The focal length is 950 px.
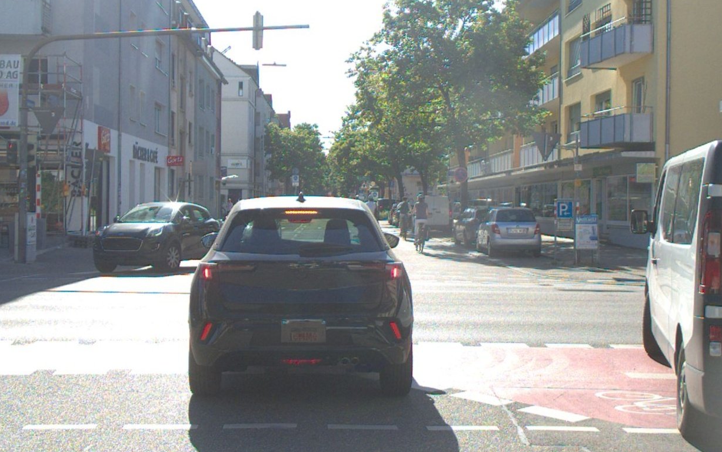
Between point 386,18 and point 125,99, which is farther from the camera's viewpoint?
point 386,18

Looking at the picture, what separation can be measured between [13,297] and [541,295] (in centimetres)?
832

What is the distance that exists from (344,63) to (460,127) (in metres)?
33.6

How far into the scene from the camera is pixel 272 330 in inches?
264

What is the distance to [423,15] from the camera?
3924 centimetres

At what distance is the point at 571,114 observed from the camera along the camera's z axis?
42.9 metres

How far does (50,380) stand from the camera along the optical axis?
27.1ft

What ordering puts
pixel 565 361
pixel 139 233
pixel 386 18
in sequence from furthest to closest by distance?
pixel 386 18, pixel 139 233, pixel 565 361

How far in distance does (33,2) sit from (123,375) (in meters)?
23.2

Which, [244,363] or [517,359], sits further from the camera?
[517,359]

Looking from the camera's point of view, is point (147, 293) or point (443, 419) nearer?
point (443, 419)

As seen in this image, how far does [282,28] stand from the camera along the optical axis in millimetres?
23492

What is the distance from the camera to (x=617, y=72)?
35231 millimetres

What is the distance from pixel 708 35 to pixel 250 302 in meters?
27.6

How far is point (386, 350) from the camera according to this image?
711 cm

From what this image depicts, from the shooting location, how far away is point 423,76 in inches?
1483

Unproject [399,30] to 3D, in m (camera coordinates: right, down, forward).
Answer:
(1.55, -7.58, 38.55)

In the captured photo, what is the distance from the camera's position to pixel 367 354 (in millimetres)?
7028

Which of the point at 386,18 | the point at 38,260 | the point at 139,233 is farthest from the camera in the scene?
the point at 386,18

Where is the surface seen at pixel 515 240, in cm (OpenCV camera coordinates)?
(473, 42, 2933)

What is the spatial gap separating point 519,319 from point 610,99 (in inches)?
1019

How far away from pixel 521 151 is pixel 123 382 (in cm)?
4849

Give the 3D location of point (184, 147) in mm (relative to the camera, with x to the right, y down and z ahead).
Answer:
(-9808, -4131, 52445)
